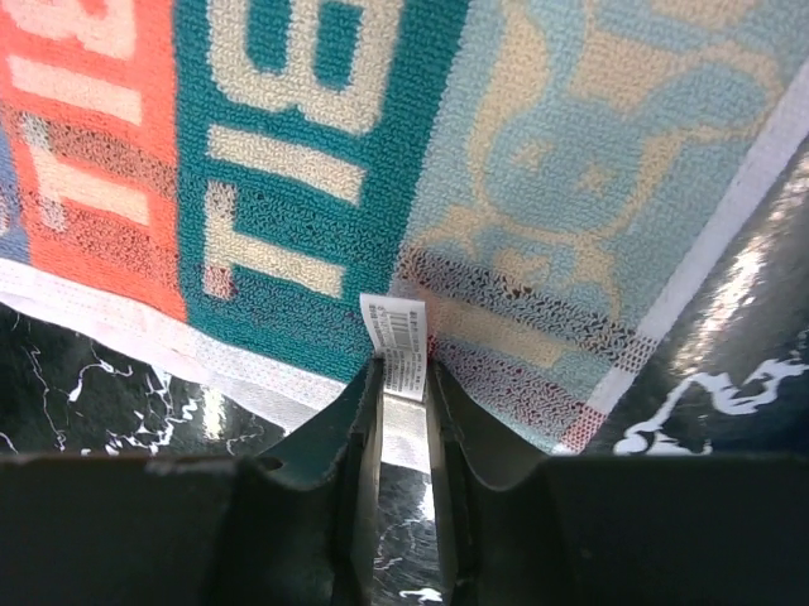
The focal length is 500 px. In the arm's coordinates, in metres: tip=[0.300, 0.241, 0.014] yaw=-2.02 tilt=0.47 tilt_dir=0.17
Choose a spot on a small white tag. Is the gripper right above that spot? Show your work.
Small white tag: at (395, 321)
Where the gripper would land: (405, 368)
Gap right in the picture ≈ -0.002 m
Gap up in the picture ≈ 0.018 m
Picture right, in the arm's axes = (cos(yaw), sin(yaw)) = (cos(-2.02), sin(-2.02)) = (-0.434, -0.901)
Picture up, in the arm's axes = (-sin(yaw), cos(yaw)) = (0.901, -0.434)
Move = gap right × picture right + gap up × picture up = -0.002 × (-0.434, -0.901) + 0.018 × (0.901, -0.434) = (0.017, -0.006) m
New position = tip + move = (0.300, 0.241) + (0.017, -0.006) = (0.317, 0.235) m
Length of the move = √(0.017² + (-0.006)²) = 0.018 m
Lined up (within 0.02 m)? 0.018 < 0.02, so yes
